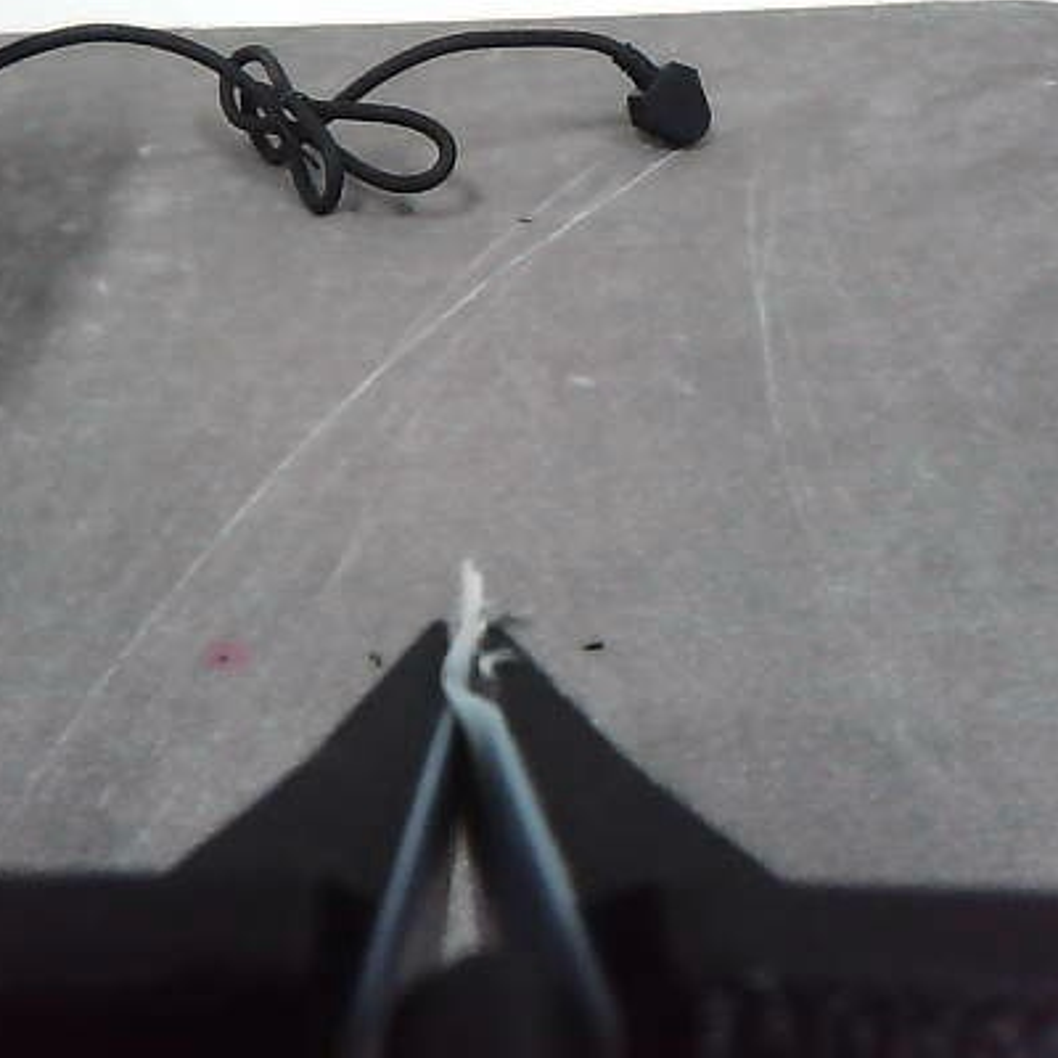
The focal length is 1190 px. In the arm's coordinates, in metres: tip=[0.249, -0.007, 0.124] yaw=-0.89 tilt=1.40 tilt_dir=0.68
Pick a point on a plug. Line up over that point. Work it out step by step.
Plug: at (673, 101)
Where the gripper would land: below the image
Gap right in the image: about 0.092 m
Gap up in the image: about 0.431 m
Image right, in the arm's axes = (cos(yaw), sin(yaw)) = (cos(-0.89), sin(-0.89)) = (0.629, -0.777)
Image up, in the arm's axes = (-sin(yaw), cos(yaw)) = (0.777, 0.629)
Move = gap right * image right + gap up * image up = 0.092 * (0.629, -0.777) + 0.431 * (0.777, 0.629) = (0.393, 0.200) m
New position = tip + move = (0.249, -0.007) + (0.393, 0.200) = (0.642, 0.193) m
Length of the move = sqrt(0.393^2 + 0.200^2) = 0.441 m
Already lined up (within 0.02 m)? 0.441 >= 0.02, so no
